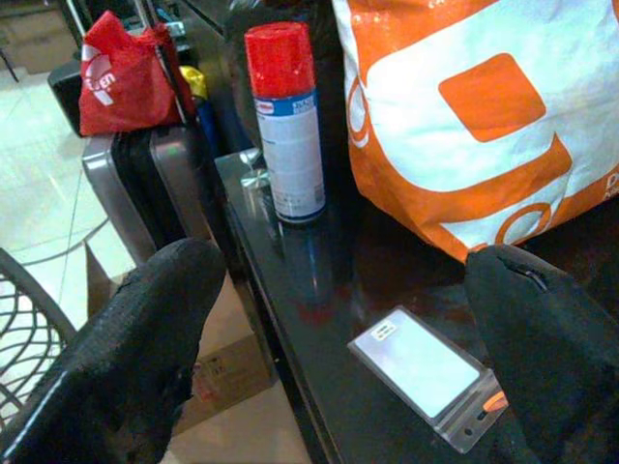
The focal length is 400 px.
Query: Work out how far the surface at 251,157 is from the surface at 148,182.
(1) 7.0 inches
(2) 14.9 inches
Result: 2
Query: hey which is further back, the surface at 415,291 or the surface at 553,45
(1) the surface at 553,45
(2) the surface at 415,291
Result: 2
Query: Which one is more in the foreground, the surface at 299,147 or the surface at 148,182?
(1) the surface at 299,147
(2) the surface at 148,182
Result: 1
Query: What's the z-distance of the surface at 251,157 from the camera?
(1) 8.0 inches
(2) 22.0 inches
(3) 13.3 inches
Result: 2
